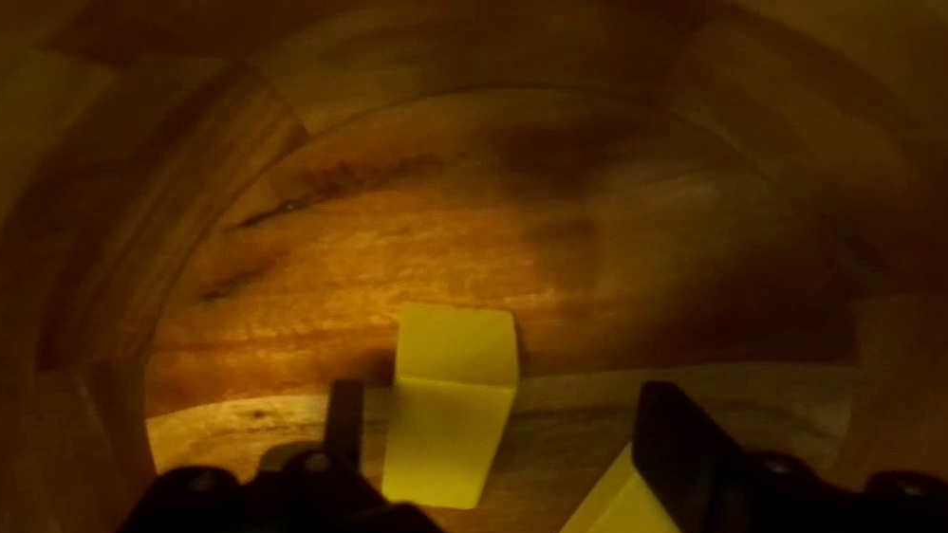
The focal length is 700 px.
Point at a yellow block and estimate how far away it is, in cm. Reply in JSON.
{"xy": [456, 349], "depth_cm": 16.9}
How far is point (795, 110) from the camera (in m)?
0.142
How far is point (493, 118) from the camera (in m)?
0.155
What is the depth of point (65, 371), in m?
0.168
